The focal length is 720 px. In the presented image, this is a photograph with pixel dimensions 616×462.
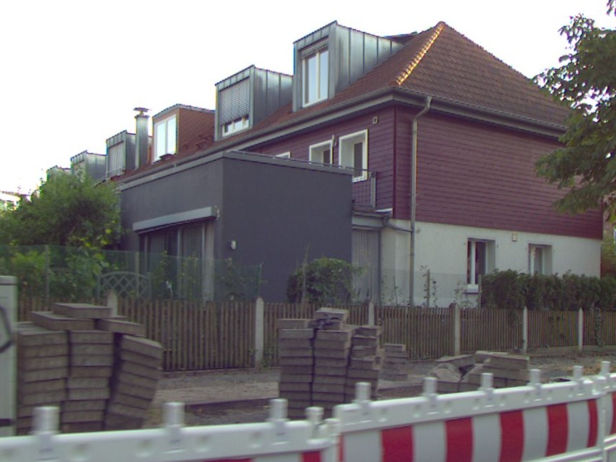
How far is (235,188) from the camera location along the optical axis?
49.8 feet

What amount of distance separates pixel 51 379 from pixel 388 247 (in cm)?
1311

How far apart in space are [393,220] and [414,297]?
6.00 feet

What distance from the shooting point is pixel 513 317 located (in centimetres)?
1658

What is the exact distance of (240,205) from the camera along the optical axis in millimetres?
15221

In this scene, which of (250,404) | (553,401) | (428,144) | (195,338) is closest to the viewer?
(250,404)

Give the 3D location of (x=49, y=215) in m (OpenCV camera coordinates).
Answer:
(-5.42, -0.31, 14.99)

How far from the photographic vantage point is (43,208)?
15.2 metres

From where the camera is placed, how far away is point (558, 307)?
1804cm

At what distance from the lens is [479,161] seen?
19107 millimetres

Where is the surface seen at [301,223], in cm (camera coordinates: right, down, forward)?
(-15, -15, 1614)

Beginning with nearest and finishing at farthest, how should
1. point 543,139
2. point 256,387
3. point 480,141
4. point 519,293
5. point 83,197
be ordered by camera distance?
1. point 256,387
2. point 83,197
3. point 519,293
4. point 480,141
5. point 543,139

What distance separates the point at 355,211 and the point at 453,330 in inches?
145

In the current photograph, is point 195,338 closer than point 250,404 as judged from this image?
No

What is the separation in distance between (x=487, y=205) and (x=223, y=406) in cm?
1297

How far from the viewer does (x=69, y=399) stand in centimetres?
515

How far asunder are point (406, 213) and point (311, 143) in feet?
13.2

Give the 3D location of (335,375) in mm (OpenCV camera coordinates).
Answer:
(267, 1315, 6715)

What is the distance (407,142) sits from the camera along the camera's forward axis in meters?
17.6

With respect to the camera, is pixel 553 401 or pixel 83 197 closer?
pixel 553 401

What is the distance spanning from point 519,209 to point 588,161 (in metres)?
7.80

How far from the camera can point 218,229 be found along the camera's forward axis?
15067mm

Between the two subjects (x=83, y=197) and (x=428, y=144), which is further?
(x=428, y=144)
